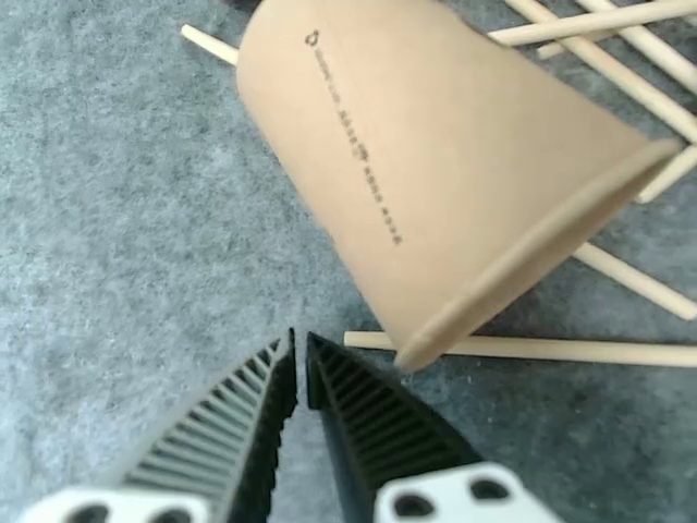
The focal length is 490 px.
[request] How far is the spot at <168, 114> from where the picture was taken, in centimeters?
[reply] I'd estimate 16.5 cm.
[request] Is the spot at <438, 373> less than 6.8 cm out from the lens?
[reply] no
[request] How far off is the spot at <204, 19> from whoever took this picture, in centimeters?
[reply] It's roughly 16.7 cm from the lens.
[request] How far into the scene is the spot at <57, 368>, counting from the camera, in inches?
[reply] Its depth is about 6.1 in.
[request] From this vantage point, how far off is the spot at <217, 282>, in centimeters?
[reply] Looks like 15.2 cm.
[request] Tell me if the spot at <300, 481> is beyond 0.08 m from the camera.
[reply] yes
